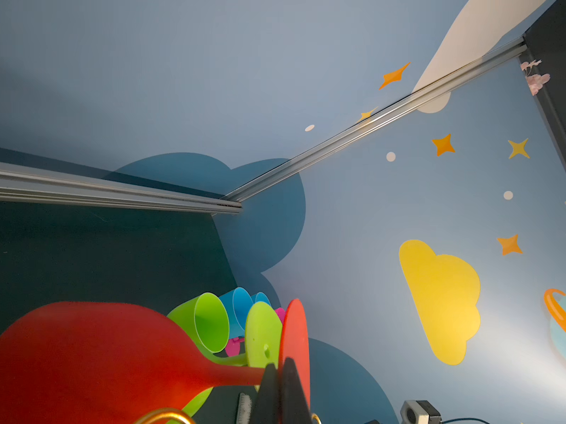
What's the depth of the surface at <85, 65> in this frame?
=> Approximately 23.5 cm.
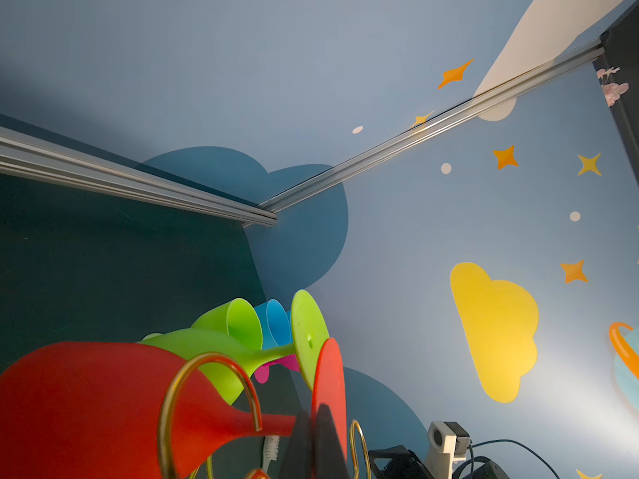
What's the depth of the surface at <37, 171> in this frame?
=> Approximately 27.7 cm.
